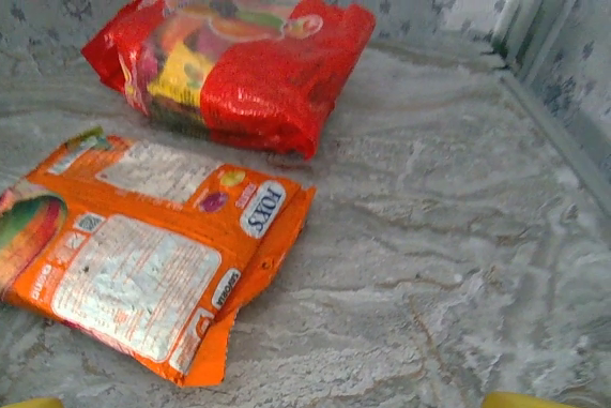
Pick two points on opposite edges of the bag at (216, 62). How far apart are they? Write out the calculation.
Physical span ~ 17.6 cm
Edges: (91, 41), (344, 84)
Span in the image = sqrt((344 - 91)**2 + (84 - 41)**2) = 257 px
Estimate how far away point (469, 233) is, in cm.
24.3
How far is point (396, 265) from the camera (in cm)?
22.8
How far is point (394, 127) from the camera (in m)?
0.305
